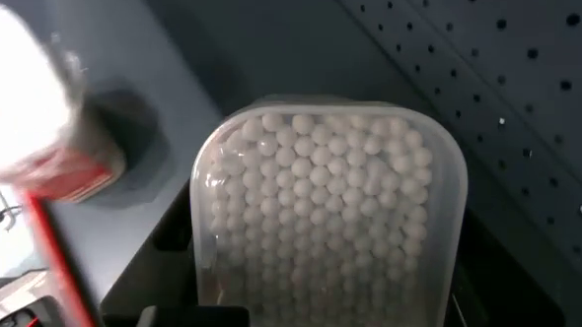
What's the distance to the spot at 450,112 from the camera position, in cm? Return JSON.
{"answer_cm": 27.6}
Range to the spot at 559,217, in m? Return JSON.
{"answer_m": 0.236}
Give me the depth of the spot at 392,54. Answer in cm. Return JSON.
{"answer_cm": 29.8}
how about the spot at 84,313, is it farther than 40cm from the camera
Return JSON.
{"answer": false}
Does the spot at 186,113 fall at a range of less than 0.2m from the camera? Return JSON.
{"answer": false}
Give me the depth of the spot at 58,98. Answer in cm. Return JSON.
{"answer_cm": 15.9}
